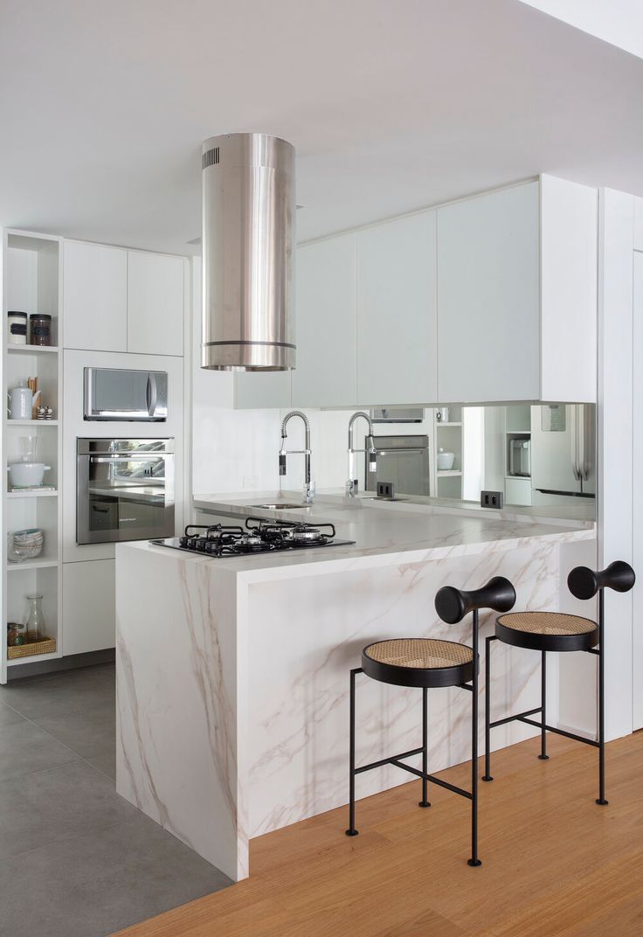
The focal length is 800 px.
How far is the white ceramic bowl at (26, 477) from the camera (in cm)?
441.4
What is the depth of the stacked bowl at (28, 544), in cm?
445.3
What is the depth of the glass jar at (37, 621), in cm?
450.8
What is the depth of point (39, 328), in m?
4.453
